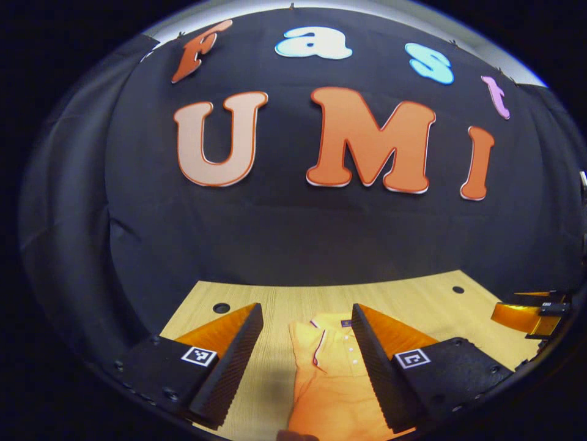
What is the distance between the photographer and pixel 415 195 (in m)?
0.54

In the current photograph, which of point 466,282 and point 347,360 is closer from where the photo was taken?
point 347,360

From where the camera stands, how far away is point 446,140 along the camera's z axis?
0.45m

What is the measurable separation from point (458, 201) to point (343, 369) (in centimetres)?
72.4

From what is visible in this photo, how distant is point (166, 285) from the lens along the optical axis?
628 mm

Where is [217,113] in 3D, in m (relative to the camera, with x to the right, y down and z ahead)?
(-0.234, -0.365, 0.475)

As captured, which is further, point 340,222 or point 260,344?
point 340,222

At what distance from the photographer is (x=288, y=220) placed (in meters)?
0.58

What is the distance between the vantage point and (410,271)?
2.116ft

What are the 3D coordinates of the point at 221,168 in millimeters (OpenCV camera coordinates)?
(-216, -175, 532)

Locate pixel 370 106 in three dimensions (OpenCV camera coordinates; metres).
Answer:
(0.214, -0.380, 0.446)

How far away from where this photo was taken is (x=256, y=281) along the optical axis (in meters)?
0.67

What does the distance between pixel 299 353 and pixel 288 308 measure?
19.9 centimetres

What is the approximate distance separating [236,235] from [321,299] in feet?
1.20

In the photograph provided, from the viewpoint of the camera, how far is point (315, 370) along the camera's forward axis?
0.30m

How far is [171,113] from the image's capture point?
1.542ft

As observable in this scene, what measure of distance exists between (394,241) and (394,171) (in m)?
0.27

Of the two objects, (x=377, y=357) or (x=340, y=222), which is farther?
(x=340, y=222)

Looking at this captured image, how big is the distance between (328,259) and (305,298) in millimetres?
169

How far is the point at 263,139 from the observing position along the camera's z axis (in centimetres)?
50.2

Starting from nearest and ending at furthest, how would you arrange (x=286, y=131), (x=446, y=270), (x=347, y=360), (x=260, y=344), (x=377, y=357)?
(x=377, y=357)
(x=347, y=360)
(x=260, y=344)
(x=286, y=131)
(x=446, y=270)

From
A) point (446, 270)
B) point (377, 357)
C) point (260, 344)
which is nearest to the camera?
point (377, 357)

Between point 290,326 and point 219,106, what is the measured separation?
74.9 centimetres
